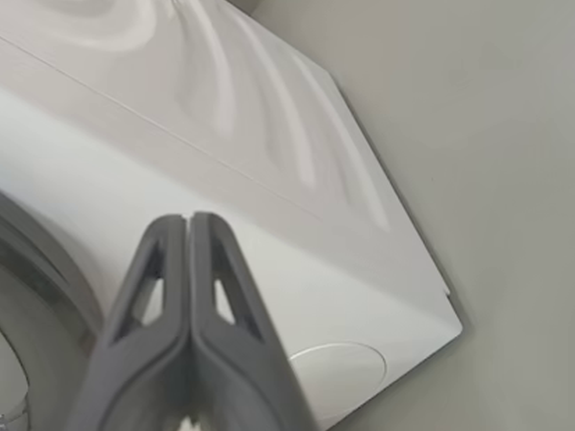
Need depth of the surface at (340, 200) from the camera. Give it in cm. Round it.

58 cm

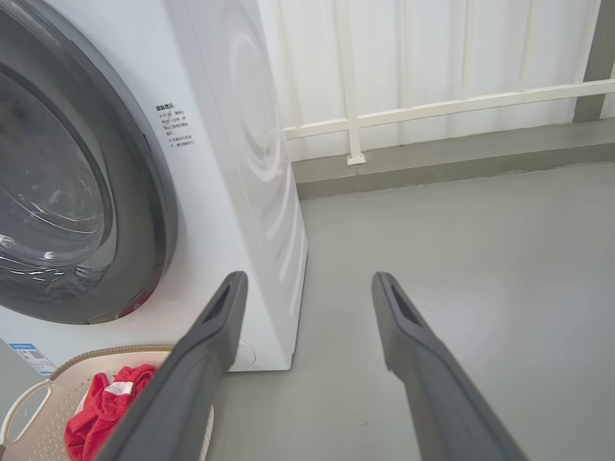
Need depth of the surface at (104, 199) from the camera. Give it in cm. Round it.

38 cm

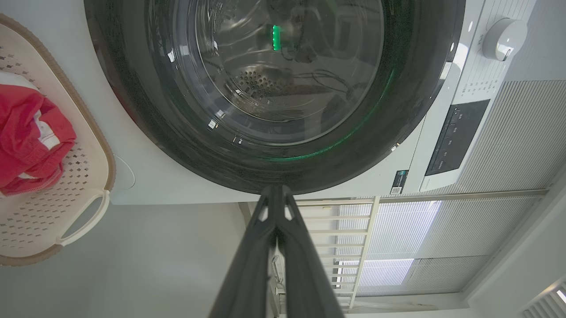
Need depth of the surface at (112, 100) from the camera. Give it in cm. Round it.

35 cm

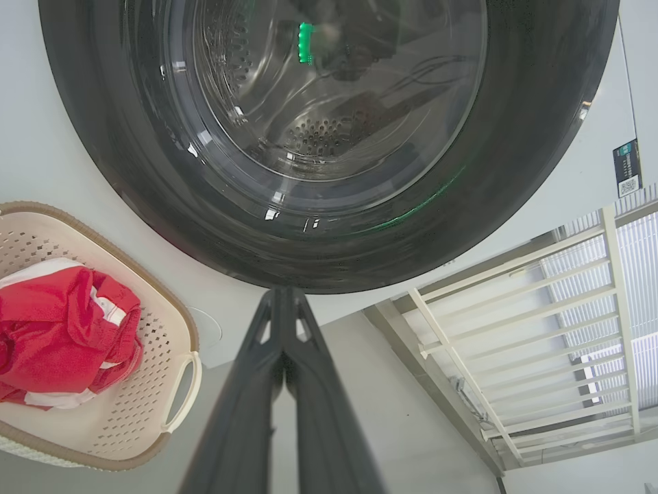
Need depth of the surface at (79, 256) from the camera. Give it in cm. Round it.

39 cm

